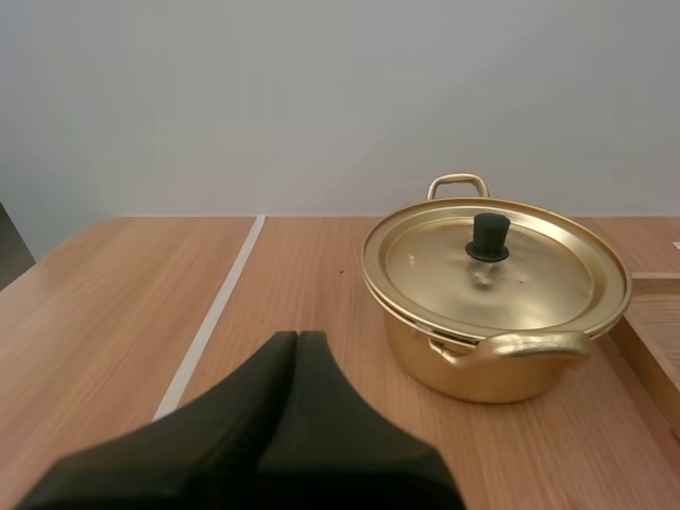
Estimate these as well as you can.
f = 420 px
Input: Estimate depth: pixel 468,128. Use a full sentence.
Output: The z-distance from the camera to pixel 468,128 is 43.3 centimeters.
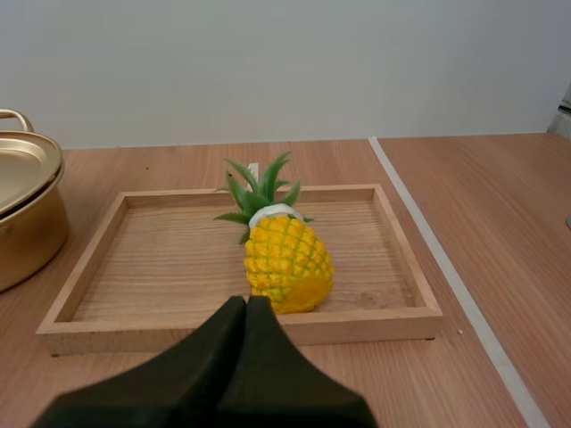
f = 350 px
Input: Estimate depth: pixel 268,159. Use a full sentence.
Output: The z-distance from the camera to pixel 268,159 is 44.4 centimeters.
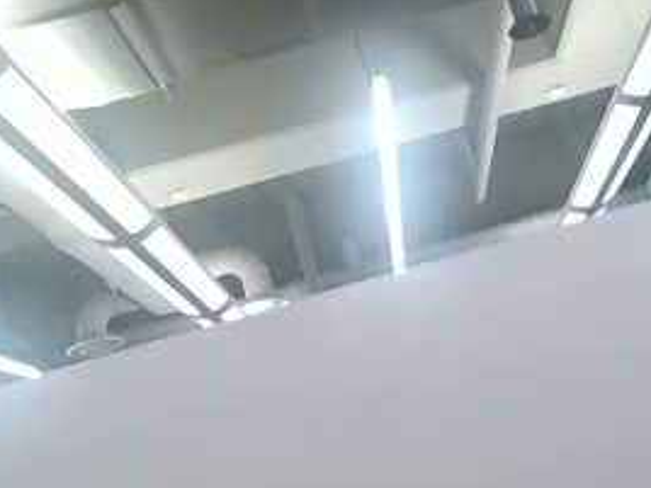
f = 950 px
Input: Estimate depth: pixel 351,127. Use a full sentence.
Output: The z-distance from the camera to pixel 351,127 is 400.1 centimeters.
